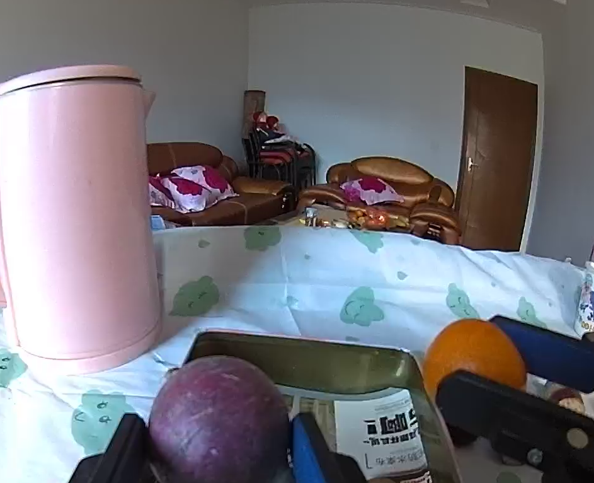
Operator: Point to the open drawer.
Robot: I don't see any open drawer in this image.
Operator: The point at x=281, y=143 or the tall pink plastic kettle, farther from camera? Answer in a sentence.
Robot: The point at x=281, y=143 sits farther back.
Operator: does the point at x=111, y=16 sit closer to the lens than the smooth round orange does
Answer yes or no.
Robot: No.
